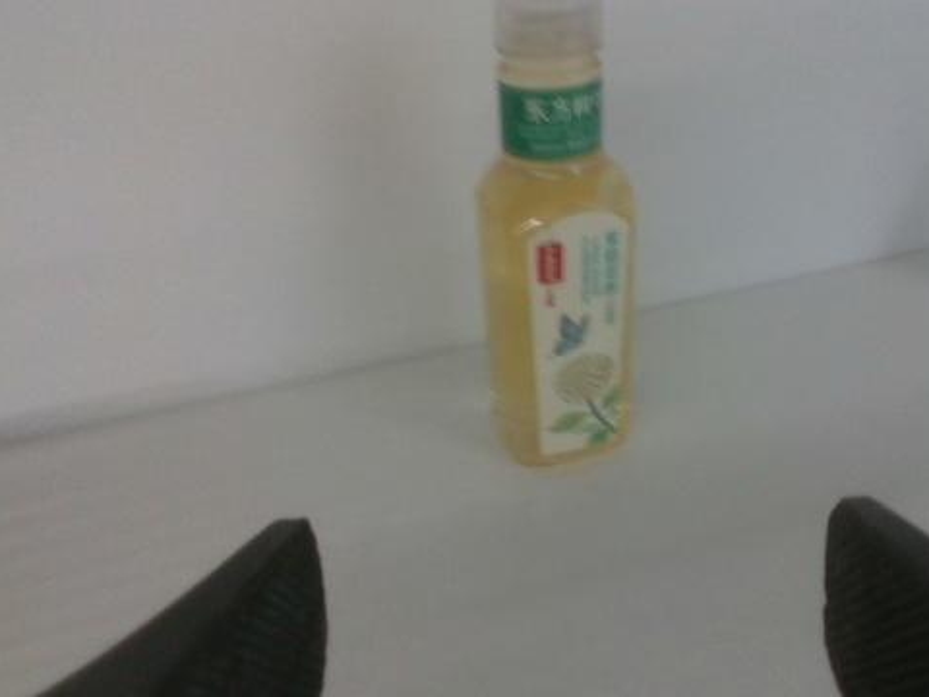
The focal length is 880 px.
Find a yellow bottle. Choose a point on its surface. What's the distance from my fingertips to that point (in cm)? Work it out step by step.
Where the fingertips would meet: pixel (581, 576), depth ≈ 11.9 cm
Yellow bottle: pixel (554, 190), depth ≈ 34.0 cm
Ahead = object depth - fingertip depth = 34.0 - 11.9 = 22.1 cm
Right of the fingertips ≈ -0.3 cm
Down from the fingertips ≈ -9.2 cm
Straight-line distance = √(ahead² + right² + down²) = √(22.1² + (-0.3)² + (-9.2)²) = 23.9 cm
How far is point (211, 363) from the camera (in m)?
0.46
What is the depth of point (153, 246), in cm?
42.2
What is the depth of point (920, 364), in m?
0.47
